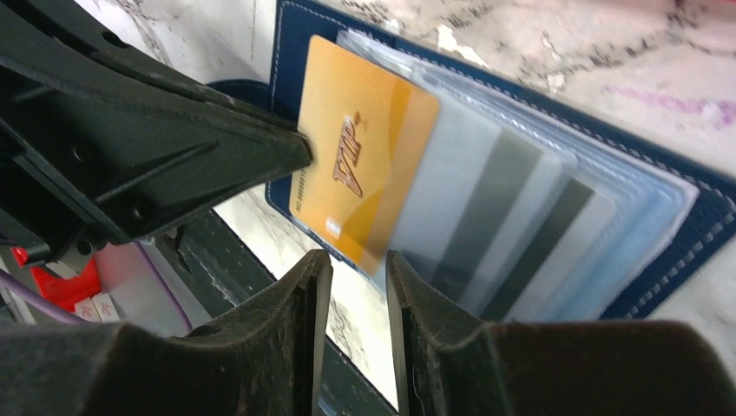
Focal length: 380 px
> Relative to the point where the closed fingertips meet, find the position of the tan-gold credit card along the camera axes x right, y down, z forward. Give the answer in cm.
(0.4, -5.3, -1.8)
